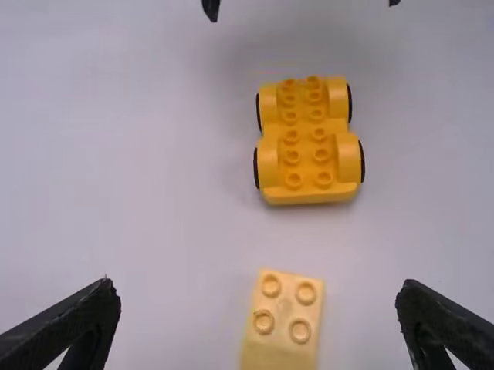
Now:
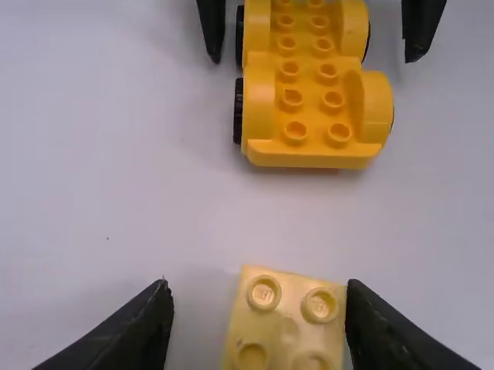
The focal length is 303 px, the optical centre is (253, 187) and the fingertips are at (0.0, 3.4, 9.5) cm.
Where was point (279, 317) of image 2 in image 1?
[280, 298]
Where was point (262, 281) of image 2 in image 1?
[270, 278]
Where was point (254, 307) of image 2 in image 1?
[264, 293]
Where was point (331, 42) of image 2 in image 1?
[322, 111]
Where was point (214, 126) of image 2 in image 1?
[243, 177]
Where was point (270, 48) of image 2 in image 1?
[279, 121]
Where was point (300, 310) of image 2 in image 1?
[293, 294]
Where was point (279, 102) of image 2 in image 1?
[283, 161]
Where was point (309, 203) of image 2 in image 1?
[312, 227]
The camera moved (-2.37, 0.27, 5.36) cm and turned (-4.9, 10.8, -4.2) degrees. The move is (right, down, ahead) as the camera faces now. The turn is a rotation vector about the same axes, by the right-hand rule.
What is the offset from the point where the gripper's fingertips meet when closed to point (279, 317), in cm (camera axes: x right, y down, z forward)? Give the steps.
Same point in image 1: (280, 298)
Lens distortion: small
Corrected for the turn = (280, 298) rotated by (4.9, -10.8, 4.2) degrees = (216, 269)
Parallax in x = 216 - 279 = -63 px
Pixels from centre = 216 - 253 = -37 px
Depth = (focal length · move right - pixels from centre · move ahead) / parallax = (303 · (-2.37) - (-37) · 5.36) / (-63) = (-718.11 - (-198.32)) / (-63) = -519.79 / (-63) = 8.3 cm
Right of the camera = (x - centre x) · depth / focal length = (279 - 253) · 8.3 / 303 = 0.7 cm
Down from the camera = (y - centre y) · depth / focal length = (317 - 187) · 8.3 / 303 = 3.6 cm
From the fingertips = (right, down, depth) - fingertips = (0.7, 3.6, 8.3) - (0.0, 3.4, 9.5) = (0.7, 0.2, -1.2) cm
Between the fingers? yes
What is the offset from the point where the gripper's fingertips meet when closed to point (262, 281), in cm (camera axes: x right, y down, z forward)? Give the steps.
Same point in image 1: (270, 278)
Lens distortion: small
Corrected for the turn = (270, 278) rotated by (4.9, -10.8, 4.2) degrees = (207, 250)
Parallax in x = 207 - 262 = -55 px
Pixels from centre = 207 - 253 = -46 px
Depth = (focal length · move right - pixels from centre · move ahead) / parallax = (303 · (-2.37) - (-46) · 5.36) / (-55) = (-718.11 - (-246.56)) / (-55) = -471.55 / (-55) = 8.6 cm
Right of the camera = (x - centre x) · depth / focal length = (262 - 253) · 8.6 / 303 = 0.3 cm
Down from the camera = (y - centre y) · depth / focal length = (281 - 187) · 8.6 / 303 = 2.7 cm
From the fingertips = (right, down, depth) - fingertips = (0.3, 2.7, 8.6) - (0.0, 3.4, 9.5) = (0.3, -0.7, -0.9) cm
Between the fingers? maybe
